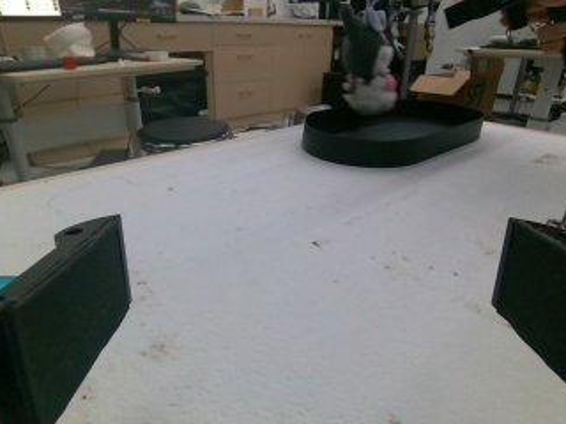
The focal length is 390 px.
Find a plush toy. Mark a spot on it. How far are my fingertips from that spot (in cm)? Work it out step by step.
Where the fingertips would meet: at (305, 237), depth ≈ 11.4 cm
Plush toy: at (370, 85), depth ≈ 53.0 cm
Ahead = object depth - fingertip depth = 53.0 - 11.4 = 41.6 cm
Right of the fingertips ≈ 12.6 cm
Down from the fingertips ≈ -18.2 cm
Distance = √(ahead² + right² + down²) = √(41.6² + 12.6² + (-18.2)²) = 47.1 cm
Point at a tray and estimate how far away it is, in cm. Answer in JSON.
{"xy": [400, 143], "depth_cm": 40.1}
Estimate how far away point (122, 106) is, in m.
1.923
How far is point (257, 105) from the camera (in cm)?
305.7
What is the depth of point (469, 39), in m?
3.411
